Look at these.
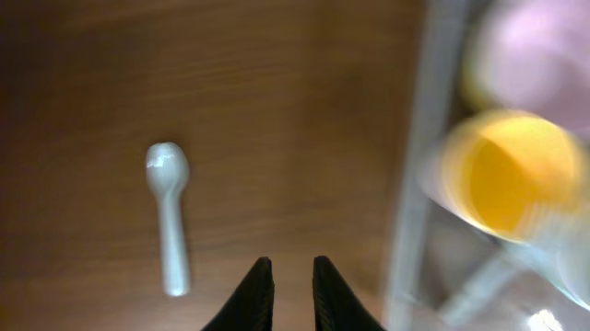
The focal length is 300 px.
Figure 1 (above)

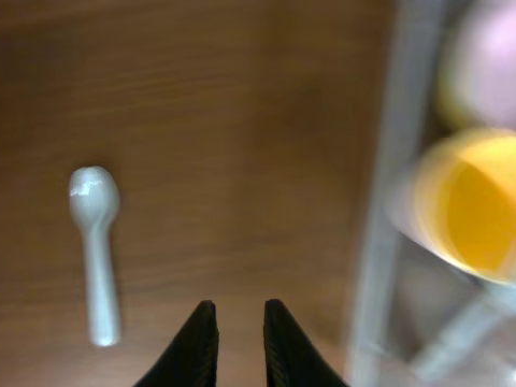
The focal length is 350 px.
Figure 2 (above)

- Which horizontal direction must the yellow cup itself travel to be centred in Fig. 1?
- Left
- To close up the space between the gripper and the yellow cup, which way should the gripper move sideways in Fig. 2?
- Right
